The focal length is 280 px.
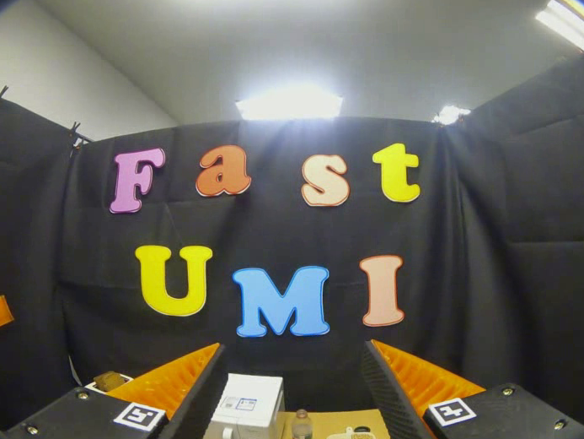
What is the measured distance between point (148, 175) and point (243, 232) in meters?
0.51

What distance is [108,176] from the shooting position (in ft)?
3.34

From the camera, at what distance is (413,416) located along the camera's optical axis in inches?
2.51

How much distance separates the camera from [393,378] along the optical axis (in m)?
0.09

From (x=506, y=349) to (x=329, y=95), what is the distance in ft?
10.16

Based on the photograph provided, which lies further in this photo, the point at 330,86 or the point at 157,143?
the point at 330,86

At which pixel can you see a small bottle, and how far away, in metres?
(301, 430), 0.512 metres

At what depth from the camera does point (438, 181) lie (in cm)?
102.9

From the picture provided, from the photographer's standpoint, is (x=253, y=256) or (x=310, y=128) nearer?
(x=253, y=256)

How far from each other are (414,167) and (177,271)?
108.3 cm

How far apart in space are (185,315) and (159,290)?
0.15 metres

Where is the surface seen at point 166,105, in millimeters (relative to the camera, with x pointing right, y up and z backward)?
(-1604, 1681, -2944)

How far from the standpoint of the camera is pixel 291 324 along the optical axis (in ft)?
2.90

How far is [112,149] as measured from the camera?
1051 millimetres

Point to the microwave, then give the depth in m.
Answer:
[248,430], 0.437 m

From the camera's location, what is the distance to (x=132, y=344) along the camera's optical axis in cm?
84.6

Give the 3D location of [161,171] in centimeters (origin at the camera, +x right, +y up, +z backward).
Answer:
(-56.2, 24.0, -105.9)

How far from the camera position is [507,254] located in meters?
0.69

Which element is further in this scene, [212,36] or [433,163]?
[212,36]
